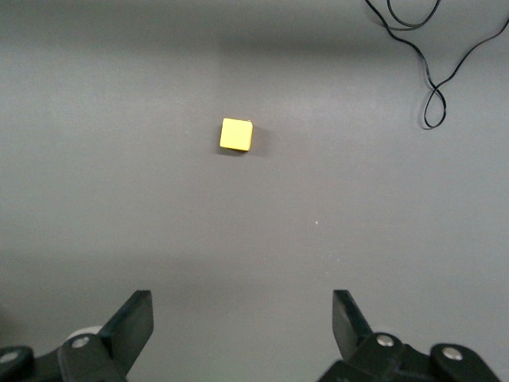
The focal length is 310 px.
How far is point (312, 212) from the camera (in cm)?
59.8
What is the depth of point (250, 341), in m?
0.625
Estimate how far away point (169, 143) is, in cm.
59.2
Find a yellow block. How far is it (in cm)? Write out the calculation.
Pixel: (237, 131)
Edges: (221, 132), (252, 136)
Size in pixels = √((252 − 221)² + (136 − 132)²) = 31 px
Physical size ≈ 5.4 cm
Distance = focal length × physical size ÷ size in pixels = 310 × 5.4 ÷ 31 = 54.0 cm
